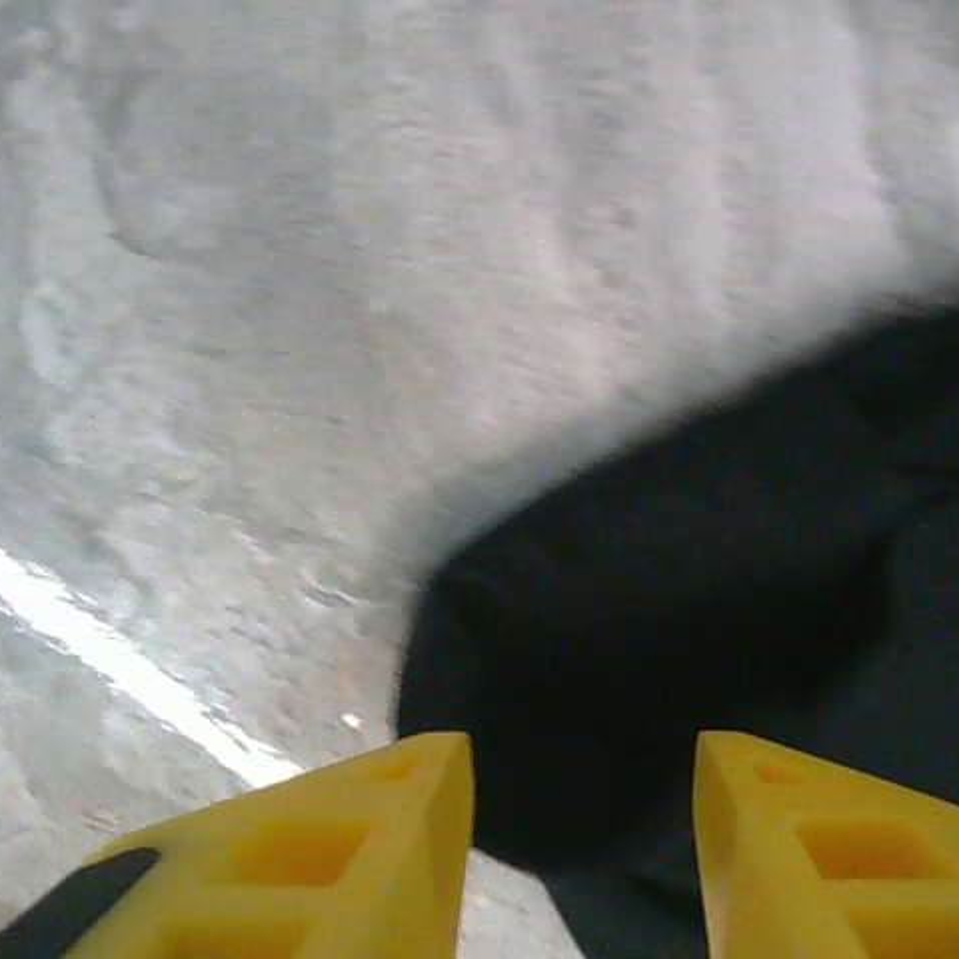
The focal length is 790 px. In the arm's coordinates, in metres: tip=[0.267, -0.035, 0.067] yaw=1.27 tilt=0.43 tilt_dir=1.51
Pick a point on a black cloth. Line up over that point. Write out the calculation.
Black cloth: pixel (910, 564)
Going straight down, the gripper lands at: (457, 583)
Offset right in the image: about 0.095 m
Offset up in the image: about -0.008 m, after correcting for the viewing angle (in raw pixels, the point is above the landing spot)
Image right, in the arm's axes = (cos(yaw), sin(yaw)) = (cos(1.27), sin(1.27)) = (0.296, 0.955)
Image up, in the arm's axes = (-sin(yaw), cos(yaw)) = (-0.955, 0.296)
Move = offset right * image right + offset up * image up = 0.095 * (0.296, 0.955) + (-0.008) * (-0.955, 0.296) = (0.036, 0.088) m
New position = tip + move = (0.267, -0.035) + (0.036, 0.088) = (0.303, 0.053) m
Length of the move = sqrt(0.036^2 + 0.088^2) = 0.095 m
Lined up before the move (within 0.02 m)? 0.095 >= 0.02, so no
